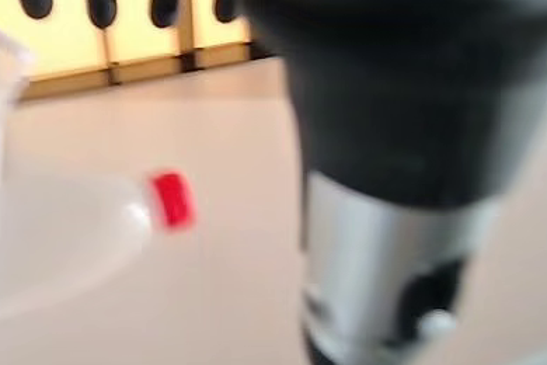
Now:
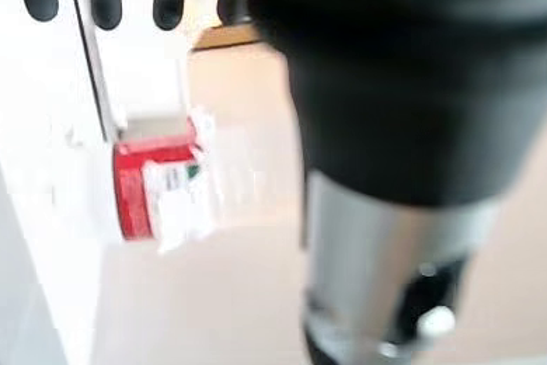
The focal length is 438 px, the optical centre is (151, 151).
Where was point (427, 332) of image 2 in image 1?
on the gripper
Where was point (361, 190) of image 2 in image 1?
on the gripper
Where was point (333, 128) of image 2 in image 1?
on the gripper
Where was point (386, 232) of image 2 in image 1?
on the gripper
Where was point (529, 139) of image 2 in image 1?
on the gripper
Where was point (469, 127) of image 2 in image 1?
on the gripper
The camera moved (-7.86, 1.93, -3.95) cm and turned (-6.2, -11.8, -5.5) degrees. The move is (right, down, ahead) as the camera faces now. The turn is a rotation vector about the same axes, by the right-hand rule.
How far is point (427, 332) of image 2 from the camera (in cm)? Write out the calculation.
Same point in image 1: it moves with the camera, so can't triangulate
Estimated depth: about 7.5 cm
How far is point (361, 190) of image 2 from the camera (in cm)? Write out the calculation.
Same point in image 1: it moves with the camera, so can't triangulate
Estimated depth: about 6.6 cm
